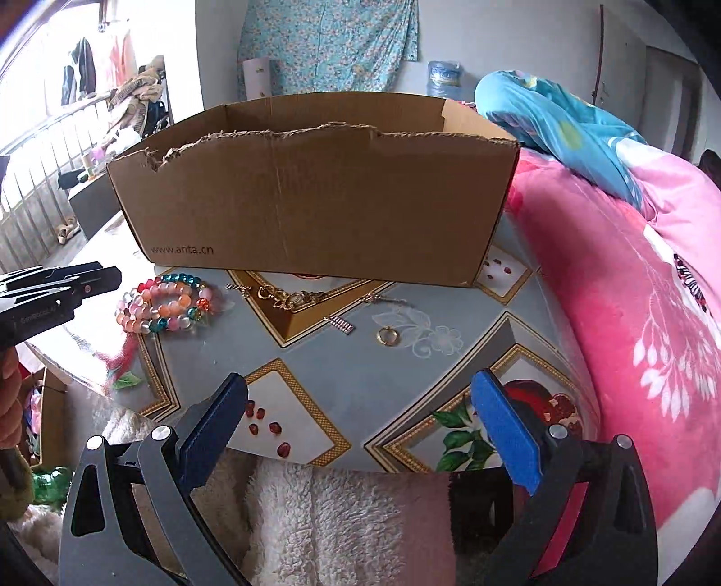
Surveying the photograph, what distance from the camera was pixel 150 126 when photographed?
130.6cm

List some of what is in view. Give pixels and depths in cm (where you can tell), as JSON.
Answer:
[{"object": "small beaded bar", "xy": [341, 325], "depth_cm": 17.7}, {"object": "gold ring", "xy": [387, 336]}, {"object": "box", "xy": [315, 199], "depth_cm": 16.0}, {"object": "gold chain", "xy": [288, 298]}]

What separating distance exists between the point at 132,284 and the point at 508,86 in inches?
25.25

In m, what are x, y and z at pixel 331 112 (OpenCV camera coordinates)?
(-0.033, -0.239, 0.299)

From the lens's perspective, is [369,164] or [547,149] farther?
[547,149]

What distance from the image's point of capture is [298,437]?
126 mm

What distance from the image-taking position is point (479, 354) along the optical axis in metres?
0.159

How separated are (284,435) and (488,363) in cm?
12.6

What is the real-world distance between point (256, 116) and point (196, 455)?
38.7 cm

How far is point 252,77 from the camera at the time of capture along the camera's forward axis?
141.2 cm

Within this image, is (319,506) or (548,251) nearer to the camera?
(319,506)

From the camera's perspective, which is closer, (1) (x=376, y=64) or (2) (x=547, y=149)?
(2) (x=547, y=149)

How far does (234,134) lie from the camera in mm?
127

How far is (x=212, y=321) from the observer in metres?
0.176

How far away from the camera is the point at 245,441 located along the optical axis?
123mm

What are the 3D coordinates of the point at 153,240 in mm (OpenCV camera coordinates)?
(-181, -51, 194)

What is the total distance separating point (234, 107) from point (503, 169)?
0.353 metres

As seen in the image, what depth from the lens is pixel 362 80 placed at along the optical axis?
160.0 cm
